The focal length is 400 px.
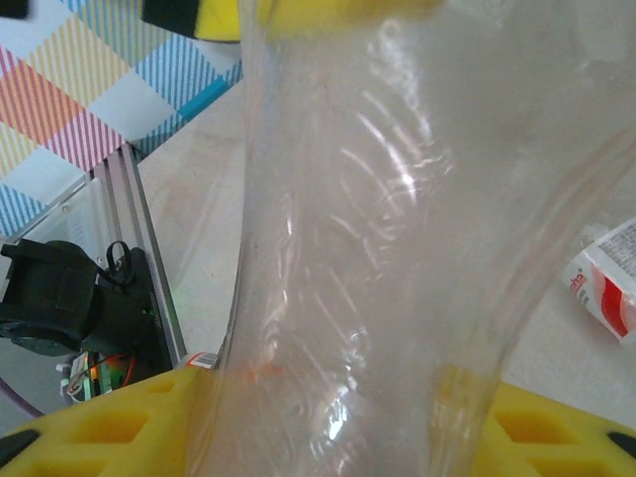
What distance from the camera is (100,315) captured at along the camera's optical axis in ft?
1.20

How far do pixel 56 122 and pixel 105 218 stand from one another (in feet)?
0.49

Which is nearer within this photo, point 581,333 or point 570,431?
point 570,431

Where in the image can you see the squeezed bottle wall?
[400, 229]

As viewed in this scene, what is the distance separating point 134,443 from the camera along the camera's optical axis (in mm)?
59

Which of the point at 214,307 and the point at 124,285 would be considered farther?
the point at 124,285

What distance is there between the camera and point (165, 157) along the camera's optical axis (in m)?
0.55

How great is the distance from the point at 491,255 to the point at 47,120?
588 millimetres

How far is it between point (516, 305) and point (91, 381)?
41.8cm

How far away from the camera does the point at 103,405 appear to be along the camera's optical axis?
0.230 ft

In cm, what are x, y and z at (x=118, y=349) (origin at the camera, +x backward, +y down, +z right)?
(-39.7, 11.2, -20.1)

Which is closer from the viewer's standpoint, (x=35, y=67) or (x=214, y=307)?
(x=214, y=307)

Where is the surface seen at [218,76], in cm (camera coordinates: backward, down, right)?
(-59.9, -24.5, -15.0)

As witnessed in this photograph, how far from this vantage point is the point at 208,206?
0.47 metres

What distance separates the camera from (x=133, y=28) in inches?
19.88

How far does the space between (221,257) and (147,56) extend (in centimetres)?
31.8

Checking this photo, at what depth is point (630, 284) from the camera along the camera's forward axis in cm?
20.9

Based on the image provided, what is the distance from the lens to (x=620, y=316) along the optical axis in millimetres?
213
